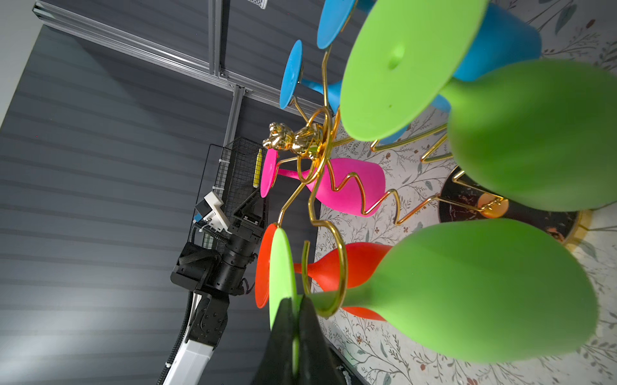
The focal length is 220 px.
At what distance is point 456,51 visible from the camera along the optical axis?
6.6cm

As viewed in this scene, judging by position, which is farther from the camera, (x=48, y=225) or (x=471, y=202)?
(x=48, y=225)

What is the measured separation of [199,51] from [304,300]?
824 mm

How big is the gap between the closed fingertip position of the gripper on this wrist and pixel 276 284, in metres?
0.028

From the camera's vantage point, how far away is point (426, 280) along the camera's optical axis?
4.17 inches

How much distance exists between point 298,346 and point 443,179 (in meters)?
0.410

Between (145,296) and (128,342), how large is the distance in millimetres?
119

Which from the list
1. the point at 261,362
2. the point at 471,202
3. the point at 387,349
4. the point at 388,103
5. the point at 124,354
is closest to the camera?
the point at 261,362

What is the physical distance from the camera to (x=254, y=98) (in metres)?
0.820

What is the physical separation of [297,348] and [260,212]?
0.359 m

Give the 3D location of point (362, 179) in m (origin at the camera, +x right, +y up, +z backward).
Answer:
(0.090, 0.012, -0.305)

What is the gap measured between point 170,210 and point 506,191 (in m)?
0.779

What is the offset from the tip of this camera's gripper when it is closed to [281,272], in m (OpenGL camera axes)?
(-0.010, 0.010, -0.019)

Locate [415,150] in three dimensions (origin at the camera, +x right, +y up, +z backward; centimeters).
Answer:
(24.5, 7.5, -45.3)

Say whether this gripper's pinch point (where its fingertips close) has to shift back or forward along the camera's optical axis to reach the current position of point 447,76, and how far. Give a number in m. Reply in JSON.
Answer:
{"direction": "back", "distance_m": 0.028}

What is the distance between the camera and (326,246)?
0.714m

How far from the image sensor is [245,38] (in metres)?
0.614

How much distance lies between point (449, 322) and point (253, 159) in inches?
29.01

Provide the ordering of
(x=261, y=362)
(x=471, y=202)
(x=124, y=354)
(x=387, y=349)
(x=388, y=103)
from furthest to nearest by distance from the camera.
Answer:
(x=124, y=354), (x=387, y=349), (x=471, y=202), (x=388, y=103), (x=261, y=362)

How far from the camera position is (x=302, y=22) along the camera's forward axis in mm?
539

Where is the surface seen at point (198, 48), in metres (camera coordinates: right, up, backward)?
(-0.320, 0.418, -0.688)

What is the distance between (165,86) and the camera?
72.4cm

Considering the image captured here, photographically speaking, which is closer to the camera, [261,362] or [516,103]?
[261,362]

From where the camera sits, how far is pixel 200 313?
0.390 m

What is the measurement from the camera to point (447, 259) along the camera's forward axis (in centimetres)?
10.7

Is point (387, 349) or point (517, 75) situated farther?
point (387, 349)

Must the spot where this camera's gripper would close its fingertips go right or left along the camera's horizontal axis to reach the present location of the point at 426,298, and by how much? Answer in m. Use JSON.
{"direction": "right", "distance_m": 0.061}
